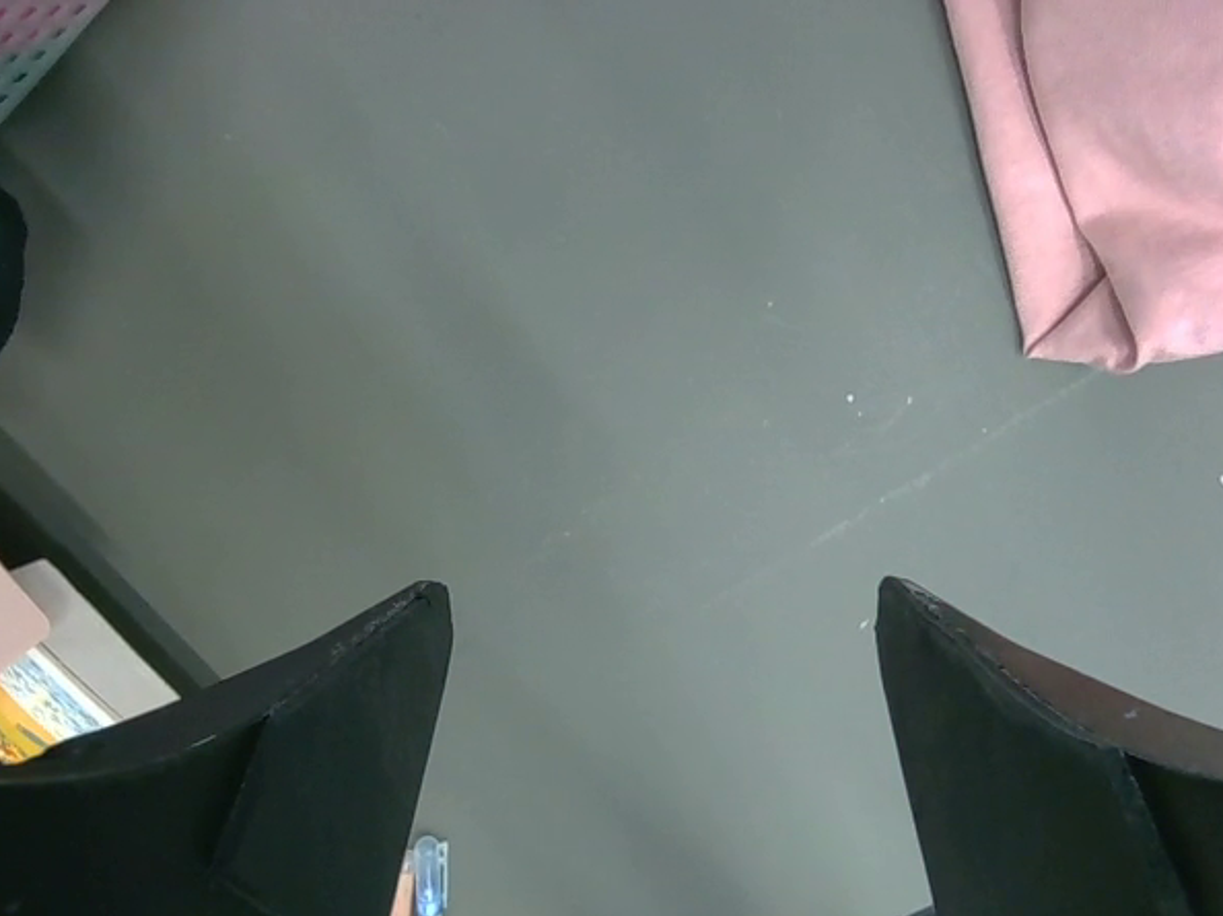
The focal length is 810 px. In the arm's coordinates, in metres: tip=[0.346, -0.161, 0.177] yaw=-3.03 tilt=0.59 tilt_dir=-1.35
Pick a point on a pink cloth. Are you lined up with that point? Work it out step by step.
Pink cloth: pixel (1141, 122)
Spot straight below the gripper: (698, 425)
Gap right in the picture: about 0.137 m
Gap up in the picture: about 0.098 m
Picture right, in the arm's axes = (cos(yaw), sin(yaw)) = (cos(-3.03), sin(-3.03)) = (-0.994, -0.111)
Picture up, in the arm's axes = (-sin(yaw), cos(yaw)) = (0.111, -0.994)
Move = gap right * picture right + gap up * picture up = 0.137 * (-0.994, -0.111) + 0.098 * (0.111, -0.994) = (-0.125, -0.113) m
New position = tip + move = (0.346, -0.161) + (-0.125, -0.113) = (0.221, -0.274) m
Distance to move = sqrt((-0.125)^2 + (-0.113)^2) = 0.169 m
Lined up (within 0.02 m)? 0.169 >= 0.02, so no
